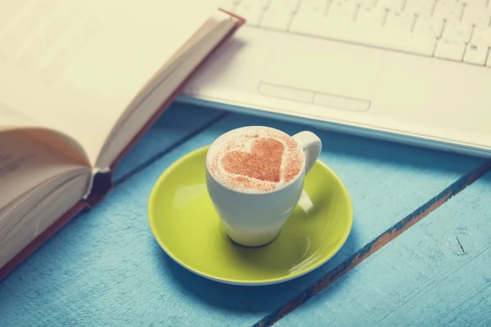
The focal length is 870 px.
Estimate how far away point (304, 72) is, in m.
0.648
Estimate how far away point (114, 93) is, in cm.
59.6
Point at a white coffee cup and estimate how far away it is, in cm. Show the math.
Location: (261, 205)
Opposite edges: (226, 231), (321, 149)
Apparent size = sqrt((321 - 226)^2 + (231 - 149)^2) = 125 px
Actual size ≈ 7.5 cm
Distance from the camera = focal length * actual size / apparent size = 870 * 7.5 / 125 = 52.2 cm
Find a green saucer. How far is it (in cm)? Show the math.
Location: (230, 258)
Opposite edges: (150, 219), (348, 234)
Apparent size = sqrt((348 - 150)^2 + (234 - 219)^2) = 199 px
Actual size ≈ 12.8 cm
Distance from the camera = focal length * actual size / apparent size = 870 * 12.8 / 199 = 56.0 cm
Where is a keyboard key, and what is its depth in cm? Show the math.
Location: (380, 38)
Opposite edges: (322, 29), (434, 47)
Apparent size = sqrt((434 - 322)^2 + (47 - 29)^2) = 113 px
Actual size ≈ 8.7 cm
Distance from the camera = focal length * actual size / apparent size = 870 * 8.7 / 113 = 67.0 cm
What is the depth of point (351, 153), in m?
0.624
